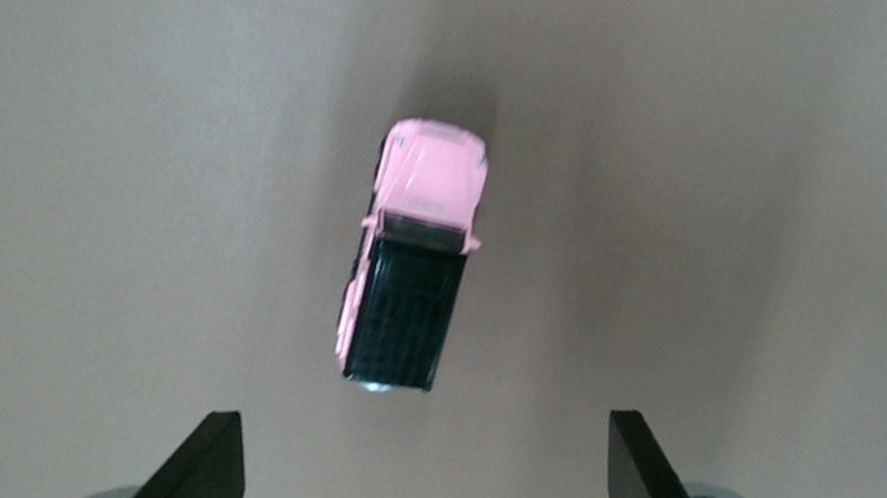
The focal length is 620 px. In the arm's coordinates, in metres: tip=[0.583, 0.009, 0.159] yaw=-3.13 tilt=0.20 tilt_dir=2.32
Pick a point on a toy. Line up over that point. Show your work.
Toy: at (417, 247)
Going straight down, the gripper lands at: (406, 267)
Gap right in the picture ≈ 0.005 m
Gap up in the picture ≈ 0.009 m
Picture right, in the arm's axes = (cos(yaw), sin(yaw)) = (cos(-3.13), sin(-3.13)) = (-1.000, -0.012)
Picture up, in the arm's axes = (-sin(yaw), cos(yaw)) = (0.012, -1.000)
Move = gap right × picture right + gap up × picture up = 0.005 × (-1.000, -0.012) + 0.009 × (0.012, -1.000) = (-0.005, -0.009) m
New position = tip + move = (0.583, 0.009) + (-0.005, -0.009) = (0.578, 0.000) m
Length of the move = √((-0.005)² + (-0.009)²) = 0.010 m
Lined up already (within 0.02 m)? 0.010 < 0.02, so yes
